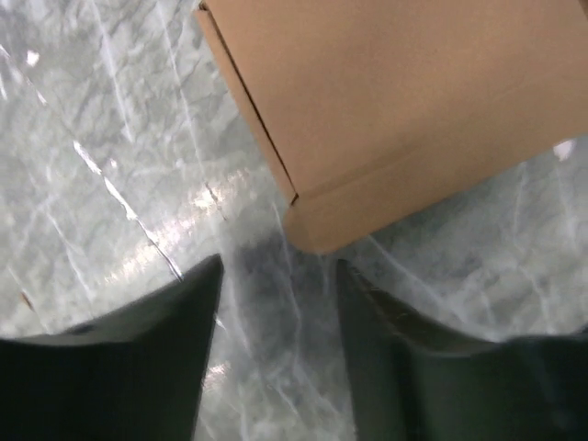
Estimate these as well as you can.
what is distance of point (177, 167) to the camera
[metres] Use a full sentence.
Measured from the camera, point (177, 167) is 0.166 m away.
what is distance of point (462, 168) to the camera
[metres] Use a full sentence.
Measured from the camera, point (462, 168) is 0.133 m away.
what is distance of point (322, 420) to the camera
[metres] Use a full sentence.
Measured from the camera, point (322, 420) is 0.173 m away.
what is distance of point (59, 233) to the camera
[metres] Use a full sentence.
Measured from the camera, point (59, 233) is 0.172 m away.
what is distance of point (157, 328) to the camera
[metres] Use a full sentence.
Measured from the camera, point (157, 328) is 0.081 m away.
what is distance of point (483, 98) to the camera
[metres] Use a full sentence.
Measured from the camera, point (483, 98) is 0.131 m away.
